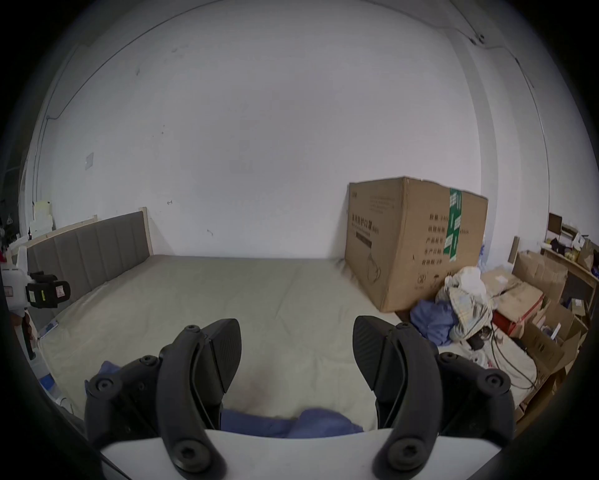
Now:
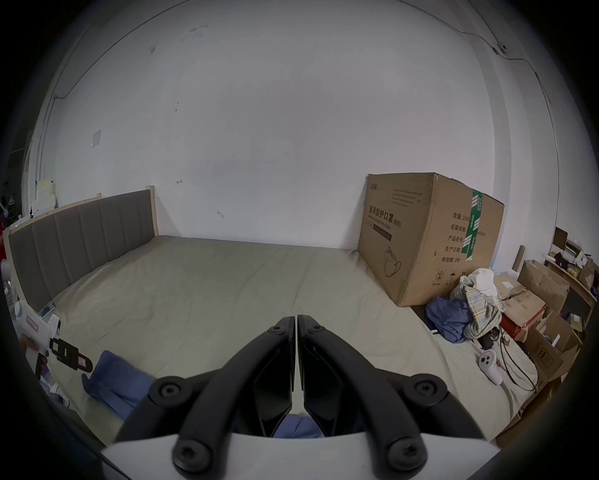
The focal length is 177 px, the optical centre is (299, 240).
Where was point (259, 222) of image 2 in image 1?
[247, 237]
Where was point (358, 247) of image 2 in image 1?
[345, 256]
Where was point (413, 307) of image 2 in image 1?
[397, 312]
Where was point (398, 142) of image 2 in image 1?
[377, 148]
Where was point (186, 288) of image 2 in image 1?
[178, 304]
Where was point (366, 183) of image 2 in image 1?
[347, 191]
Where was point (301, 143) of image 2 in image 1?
[282, 159]
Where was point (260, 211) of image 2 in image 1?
[247, 227]
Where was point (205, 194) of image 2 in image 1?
[194, 213]
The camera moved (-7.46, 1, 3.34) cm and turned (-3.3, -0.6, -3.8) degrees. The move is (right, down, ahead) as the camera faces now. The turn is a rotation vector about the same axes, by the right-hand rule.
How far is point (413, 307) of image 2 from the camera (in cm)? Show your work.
Same point in image 1: (397, 312)
Lens distortion: too large to triangulate
Depth: about 57.8 cm
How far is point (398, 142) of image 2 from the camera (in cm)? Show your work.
Same point in image 1: (377, 148)
Lens distortion: too large to triangulate
Depth: about 93.5 cm
